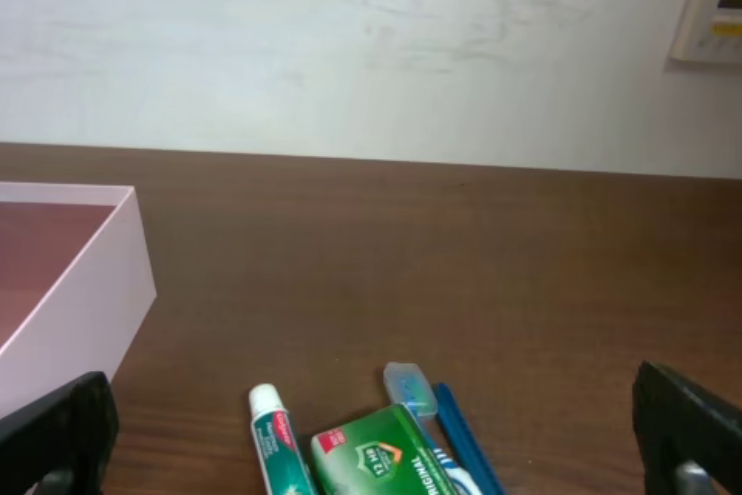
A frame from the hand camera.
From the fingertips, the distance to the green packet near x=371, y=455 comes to 0.166 metres.
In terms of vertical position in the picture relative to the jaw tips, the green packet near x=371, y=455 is further down.
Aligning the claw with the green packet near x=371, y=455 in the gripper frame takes 0.007 metres right and 0.134 metres down.
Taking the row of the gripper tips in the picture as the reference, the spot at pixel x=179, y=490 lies below it.
